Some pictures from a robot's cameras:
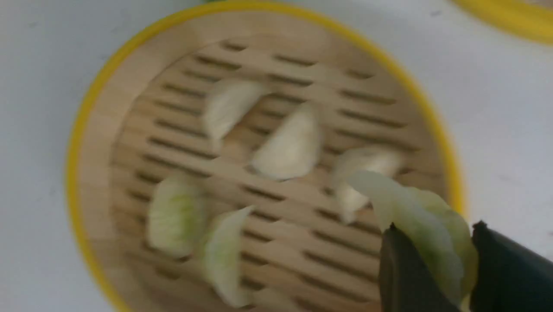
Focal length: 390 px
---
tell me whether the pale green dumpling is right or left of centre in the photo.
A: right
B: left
B
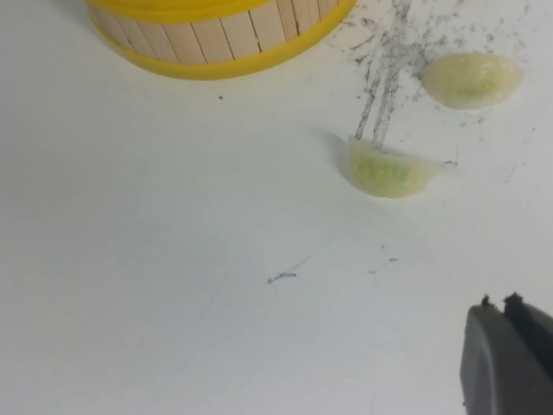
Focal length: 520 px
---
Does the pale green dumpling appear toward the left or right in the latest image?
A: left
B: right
B
